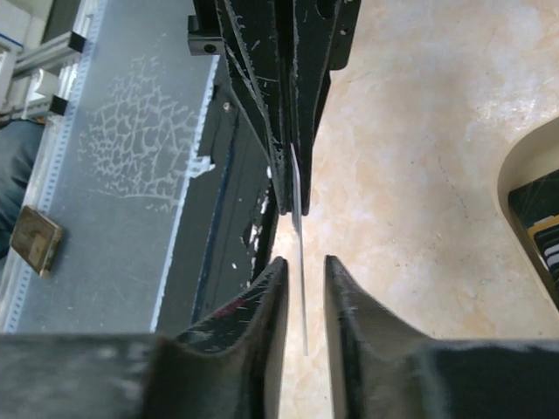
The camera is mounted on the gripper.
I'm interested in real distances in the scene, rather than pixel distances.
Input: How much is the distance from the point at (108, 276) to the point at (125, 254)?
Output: 1.6 inches
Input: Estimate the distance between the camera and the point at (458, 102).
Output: 10.1 inches
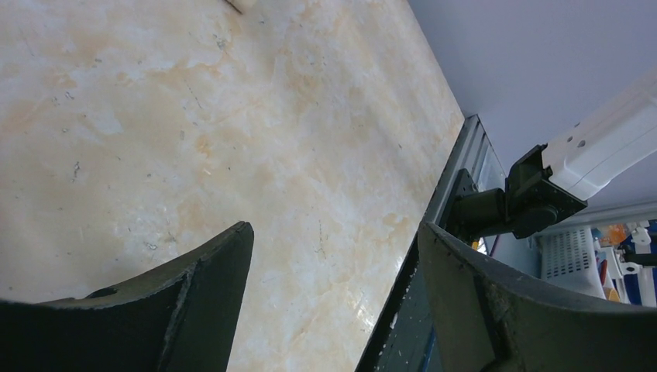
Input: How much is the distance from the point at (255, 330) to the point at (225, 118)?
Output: 5.7 inches
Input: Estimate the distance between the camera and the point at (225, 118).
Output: 9.4 inches
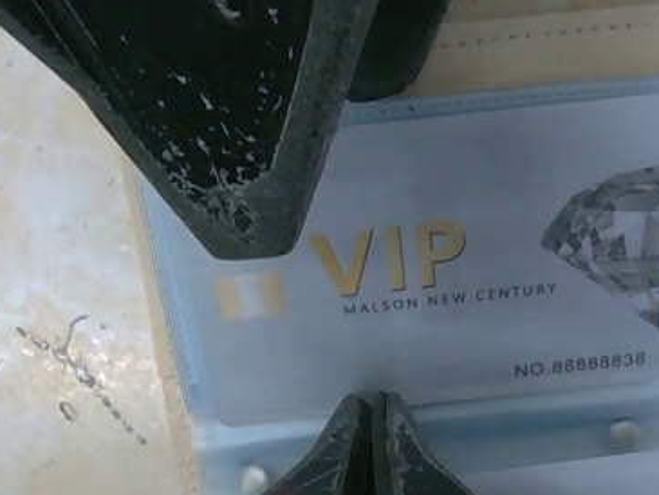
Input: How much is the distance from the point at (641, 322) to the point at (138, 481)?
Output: 4.0 inches
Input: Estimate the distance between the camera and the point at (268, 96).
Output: 3.1 inches
